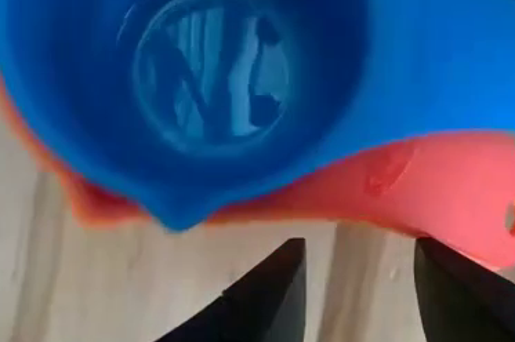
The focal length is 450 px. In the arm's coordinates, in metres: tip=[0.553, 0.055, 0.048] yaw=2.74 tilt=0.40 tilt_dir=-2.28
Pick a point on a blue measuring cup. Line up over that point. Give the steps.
Blue measuring cup: pixel (251, 47)
Spot straight below the gripper: (336, 235)
Gap right in the picture ≈ -0.027 m
Gap up in the picture ≈ 0.051 m
Picture right, in the arm's axes = (cos(yaw), sin(yaw)) = (cos(2.74), sin(2.74)) = (-0.920, 0.391)
Picture up, in the arm's axes = (-sin(yaw), cos(yaw)) = (-0.391, -0.920)
Move = gap right × picture right + gap up × picture up = -0.027 × (-0.920, 0.391) + 0.051 × (-0.391, -0.920) = (0.005, -0.057) m
New position = tip + move = (0.553, 0.055) + (0.005, -0.057) = (0.558, -0.002) m
Length of the move = √(0.005² + (-0.057)²) = 0.057 m
Lined up before the move (within 0.02 m)? 0.057 ≥ 0.02, so no
